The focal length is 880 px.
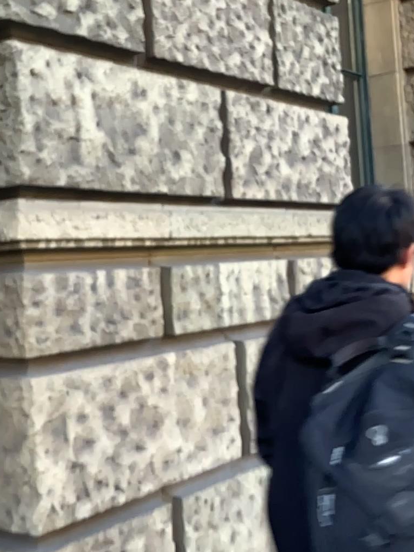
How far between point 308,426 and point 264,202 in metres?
1.95

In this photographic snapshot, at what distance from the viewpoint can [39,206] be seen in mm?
2718

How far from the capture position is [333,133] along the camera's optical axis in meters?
4.26

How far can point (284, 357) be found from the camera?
6.42ft

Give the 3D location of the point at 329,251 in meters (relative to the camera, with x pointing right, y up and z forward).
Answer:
(0.28, 0.06, 2.01)

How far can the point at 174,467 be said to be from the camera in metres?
3.15

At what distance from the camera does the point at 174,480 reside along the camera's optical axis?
10.3 ft

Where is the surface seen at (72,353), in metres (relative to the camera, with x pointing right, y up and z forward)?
(-0.44, -0.25, 2.87)

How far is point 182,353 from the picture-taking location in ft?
10.6

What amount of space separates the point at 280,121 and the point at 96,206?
1264mm

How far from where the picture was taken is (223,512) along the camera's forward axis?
132 inches

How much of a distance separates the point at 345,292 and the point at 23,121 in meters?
1.20

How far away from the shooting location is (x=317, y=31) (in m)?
4.21

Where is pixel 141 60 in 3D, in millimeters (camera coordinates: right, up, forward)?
(-232, 770, 3079)

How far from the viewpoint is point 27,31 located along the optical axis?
264 cm
